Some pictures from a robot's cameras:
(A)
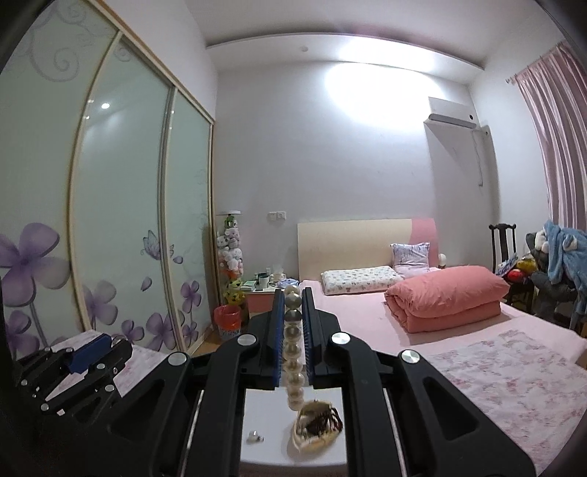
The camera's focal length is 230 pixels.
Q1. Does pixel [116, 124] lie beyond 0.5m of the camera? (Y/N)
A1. Y

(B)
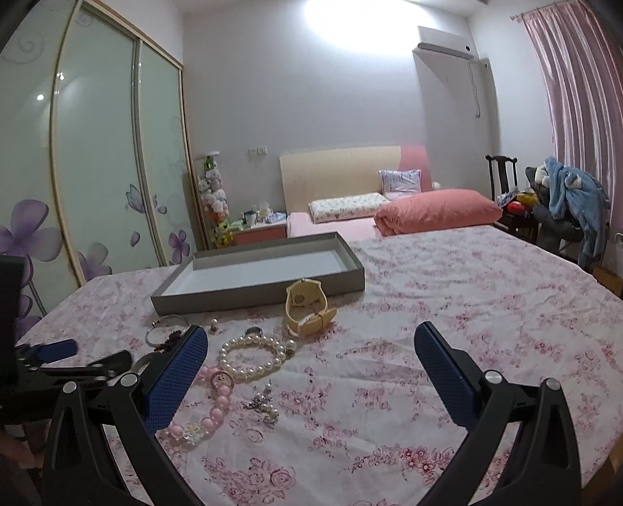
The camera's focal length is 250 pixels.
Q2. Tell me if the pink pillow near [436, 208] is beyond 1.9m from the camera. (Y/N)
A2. N

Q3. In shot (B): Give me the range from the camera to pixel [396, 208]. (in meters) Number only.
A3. 1.26

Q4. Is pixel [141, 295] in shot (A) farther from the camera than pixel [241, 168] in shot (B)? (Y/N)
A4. N

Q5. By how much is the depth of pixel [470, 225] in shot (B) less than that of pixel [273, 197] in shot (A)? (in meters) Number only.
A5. 1.06

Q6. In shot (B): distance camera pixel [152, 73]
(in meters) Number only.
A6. 1.29

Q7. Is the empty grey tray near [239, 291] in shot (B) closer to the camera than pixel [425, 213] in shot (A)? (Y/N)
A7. Y

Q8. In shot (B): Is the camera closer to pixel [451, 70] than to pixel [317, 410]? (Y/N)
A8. N

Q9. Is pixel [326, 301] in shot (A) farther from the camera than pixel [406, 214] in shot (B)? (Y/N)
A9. Y

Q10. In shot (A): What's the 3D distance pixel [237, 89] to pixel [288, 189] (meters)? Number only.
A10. 1.44

